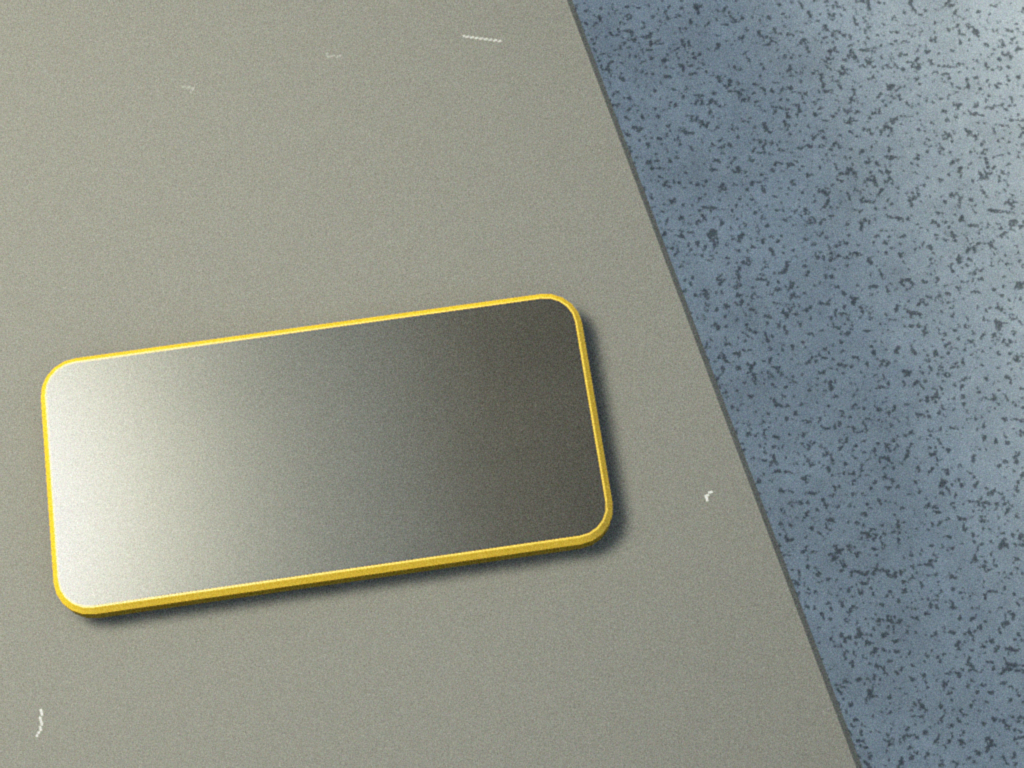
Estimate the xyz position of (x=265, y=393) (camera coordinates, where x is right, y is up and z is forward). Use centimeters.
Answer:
(-6.8, -0.3, 53.1)

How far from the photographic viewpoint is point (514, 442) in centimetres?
52.6

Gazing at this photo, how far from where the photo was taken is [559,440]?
52.6cm

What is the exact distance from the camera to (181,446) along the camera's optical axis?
52.6 cm

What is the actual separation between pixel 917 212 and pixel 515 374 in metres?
0.74

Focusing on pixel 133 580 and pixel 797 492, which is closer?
pixel 133 580

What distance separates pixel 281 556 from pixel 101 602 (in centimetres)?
4.9

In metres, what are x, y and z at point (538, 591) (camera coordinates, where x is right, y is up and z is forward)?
(0.007, -0.056, 0.520)

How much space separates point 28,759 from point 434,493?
12.8cm

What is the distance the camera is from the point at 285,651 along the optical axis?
0.52m

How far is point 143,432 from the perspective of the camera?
52.7cm

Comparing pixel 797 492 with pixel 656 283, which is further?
pixel 797 492

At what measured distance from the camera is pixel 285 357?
534 mm

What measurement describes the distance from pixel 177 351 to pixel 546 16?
0.15m

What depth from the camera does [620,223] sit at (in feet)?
1.82

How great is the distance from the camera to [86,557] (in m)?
0.52

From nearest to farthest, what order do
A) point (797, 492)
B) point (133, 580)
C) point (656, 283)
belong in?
point (133, 580) < point (656, 283) < point (797, 492)

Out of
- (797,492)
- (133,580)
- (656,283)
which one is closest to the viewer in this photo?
(133,580)

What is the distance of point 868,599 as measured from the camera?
44.65 inches

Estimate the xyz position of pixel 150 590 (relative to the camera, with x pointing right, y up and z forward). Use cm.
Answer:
(-9.7, -5.5, 51.3)

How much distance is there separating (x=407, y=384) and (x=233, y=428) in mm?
49

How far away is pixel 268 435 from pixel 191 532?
34mm
